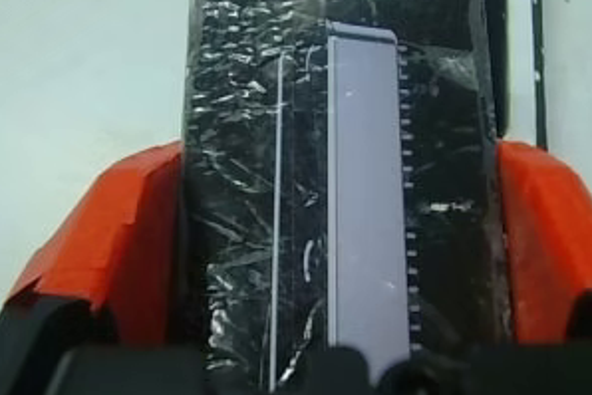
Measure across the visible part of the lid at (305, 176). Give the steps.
True size ≈ 5.8 cm
Endpoints: (184, 184), (495, 166)
Size in the image = sqrt((495 - 184)^2 + (184 - 166)^2) = 312 px
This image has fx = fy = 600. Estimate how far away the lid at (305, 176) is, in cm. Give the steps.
Distance from the camera = focal length * true size / size in the image = 600 * 5.8 / 312 = 11.2 cm
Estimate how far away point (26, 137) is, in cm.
15.6
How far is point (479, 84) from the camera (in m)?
0.117
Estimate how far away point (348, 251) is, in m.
0.103
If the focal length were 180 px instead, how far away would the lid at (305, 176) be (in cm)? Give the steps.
Distance from the camera = focal length * true size / size in the image = 180 * 5.8 / 312 = 3.3 cm
